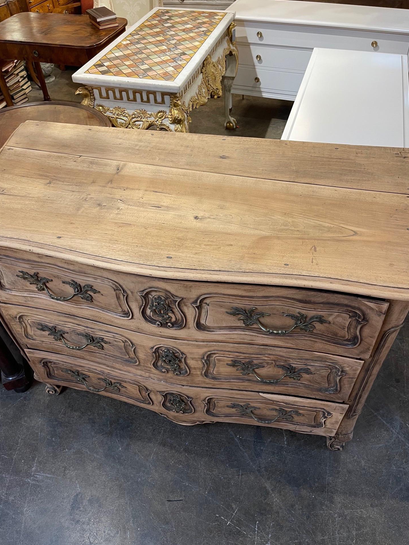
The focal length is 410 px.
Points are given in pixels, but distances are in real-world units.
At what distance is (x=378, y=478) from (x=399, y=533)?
0.16 m

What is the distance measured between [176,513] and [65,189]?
3.55ft

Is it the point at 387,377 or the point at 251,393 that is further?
the point at 387,377

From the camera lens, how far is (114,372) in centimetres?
134

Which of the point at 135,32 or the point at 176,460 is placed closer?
the point at 176,460

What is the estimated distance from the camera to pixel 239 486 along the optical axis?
4.66 feet

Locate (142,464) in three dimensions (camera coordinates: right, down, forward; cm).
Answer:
(-22, 68, 148)

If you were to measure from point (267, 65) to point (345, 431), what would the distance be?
2.45 m

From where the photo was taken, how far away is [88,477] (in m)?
1.45

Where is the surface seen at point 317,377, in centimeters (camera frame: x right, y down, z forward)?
(30, 28, 112)

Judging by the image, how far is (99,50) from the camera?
250 cm

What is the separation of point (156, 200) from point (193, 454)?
0.96 m

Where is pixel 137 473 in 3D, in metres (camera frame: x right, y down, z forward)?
(-0.23, 0.70, 1.46)

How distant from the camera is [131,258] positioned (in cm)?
88

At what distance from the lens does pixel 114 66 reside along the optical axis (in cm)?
200

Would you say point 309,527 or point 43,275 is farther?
point 309,527

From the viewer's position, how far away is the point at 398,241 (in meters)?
0.88

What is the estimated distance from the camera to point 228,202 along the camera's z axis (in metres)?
1.01

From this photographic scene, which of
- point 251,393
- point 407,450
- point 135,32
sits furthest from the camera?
point 135,32

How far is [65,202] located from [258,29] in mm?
2273

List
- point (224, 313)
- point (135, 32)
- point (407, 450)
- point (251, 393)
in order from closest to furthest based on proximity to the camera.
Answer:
point (224, 313) < point (251, 393) < point (407, 450) < point (135, 32)

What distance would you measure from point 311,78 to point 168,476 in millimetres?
1870

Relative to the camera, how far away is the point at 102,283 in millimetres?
1012
